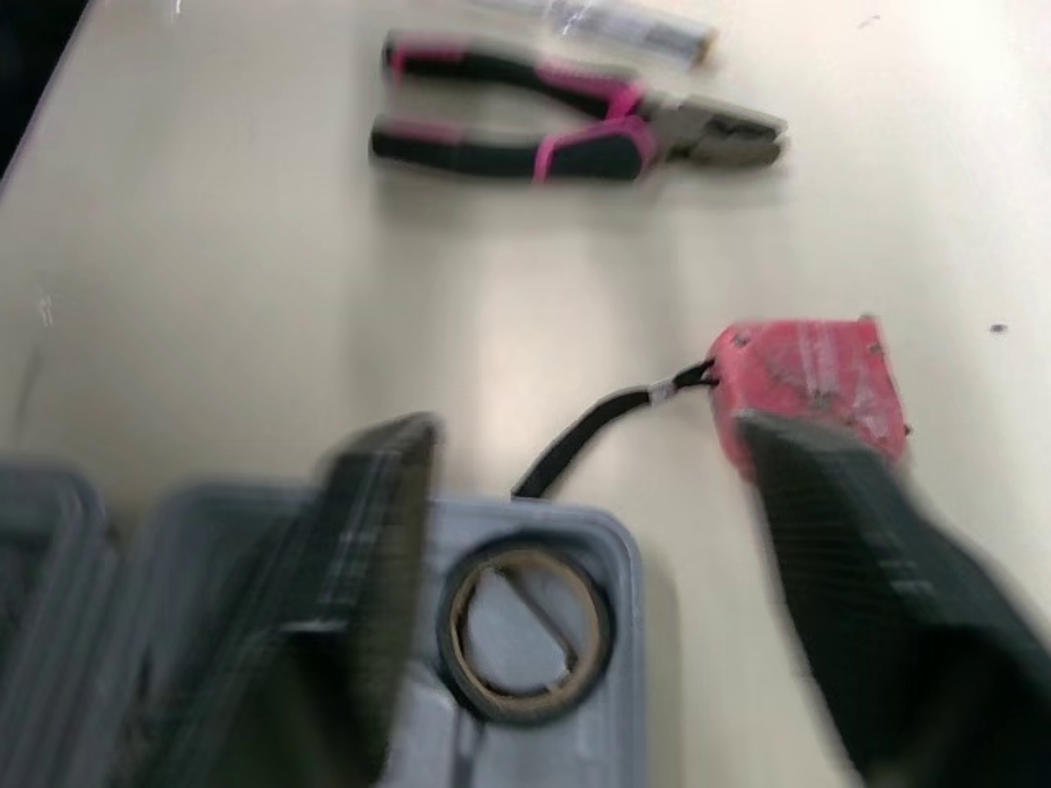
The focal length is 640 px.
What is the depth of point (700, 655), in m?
0.164
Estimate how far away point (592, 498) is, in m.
0.179
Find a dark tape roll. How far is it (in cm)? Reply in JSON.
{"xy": [513, 554], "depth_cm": 15.6}
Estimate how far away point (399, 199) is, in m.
0.208
